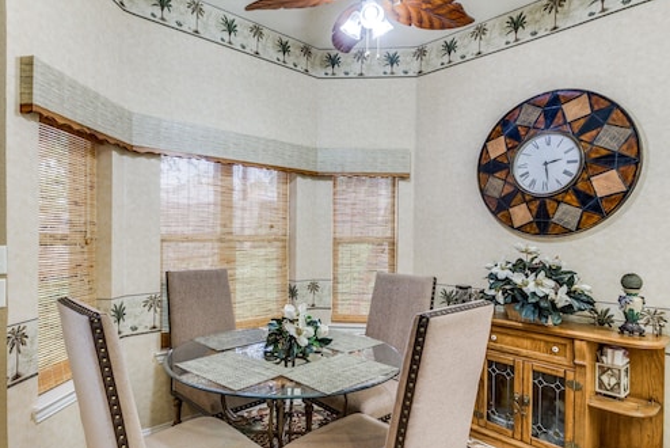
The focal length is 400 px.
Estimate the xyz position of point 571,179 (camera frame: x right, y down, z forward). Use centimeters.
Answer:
(149, -28, 270)

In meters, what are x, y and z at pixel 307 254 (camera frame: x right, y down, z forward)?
(-0.25, 0.26, 3.41)

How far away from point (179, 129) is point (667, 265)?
3.03 m

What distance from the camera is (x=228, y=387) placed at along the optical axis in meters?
1.55

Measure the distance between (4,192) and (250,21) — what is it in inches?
86.9

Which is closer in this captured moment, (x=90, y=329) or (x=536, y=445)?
(x=90, y=329)

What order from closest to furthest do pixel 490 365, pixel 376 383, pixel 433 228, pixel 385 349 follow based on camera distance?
pixel 376 383 → pixel 385 349 → pixel 490 365 → pixel 433 228

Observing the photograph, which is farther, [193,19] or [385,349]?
[193,19]

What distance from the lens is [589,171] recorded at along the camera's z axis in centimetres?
264

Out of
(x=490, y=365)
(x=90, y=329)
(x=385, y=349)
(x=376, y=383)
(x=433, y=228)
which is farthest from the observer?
(x=433, y=228)

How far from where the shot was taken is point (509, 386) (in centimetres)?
261

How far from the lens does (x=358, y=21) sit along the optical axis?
2.07m

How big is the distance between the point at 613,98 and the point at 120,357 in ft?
9.83

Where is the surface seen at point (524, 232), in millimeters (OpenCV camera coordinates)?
(1299, 66, 2915)

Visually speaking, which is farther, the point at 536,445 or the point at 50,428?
the point at 536,445

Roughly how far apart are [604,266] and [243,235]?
2424 mm

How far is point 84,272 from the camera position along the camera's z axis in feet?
7.25

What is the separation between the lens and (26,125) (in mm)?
1691

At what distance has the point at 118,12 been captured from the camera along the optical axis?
7.80 feet

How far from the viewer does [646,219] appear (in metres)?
2.47

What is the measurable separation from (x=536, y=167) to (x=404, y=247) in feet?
3.81

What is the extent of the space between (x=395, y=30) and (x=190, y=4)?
156 cm

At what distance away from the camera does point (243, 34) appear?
3087mm
